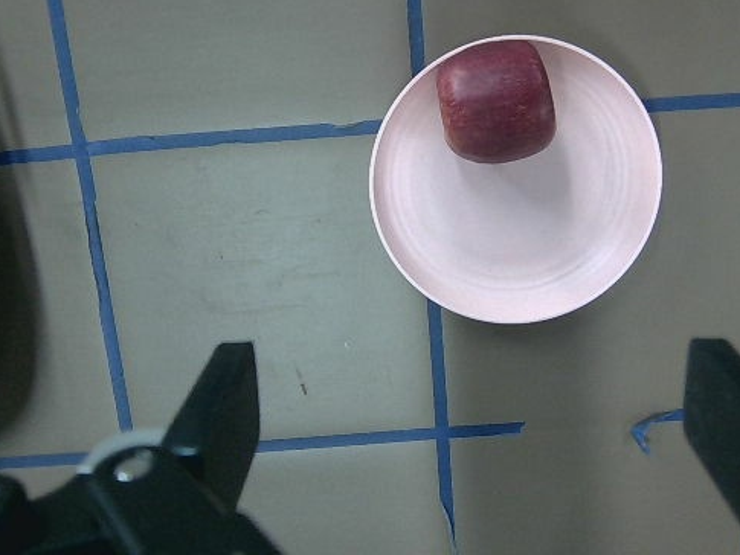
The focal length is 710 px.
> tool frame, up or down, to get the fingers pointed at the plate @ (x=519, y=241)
down
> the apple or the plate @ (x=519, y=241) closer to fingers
the apple
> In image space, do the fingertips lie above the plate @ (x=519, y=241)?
no
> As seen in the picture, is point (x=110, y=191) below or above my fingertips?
above
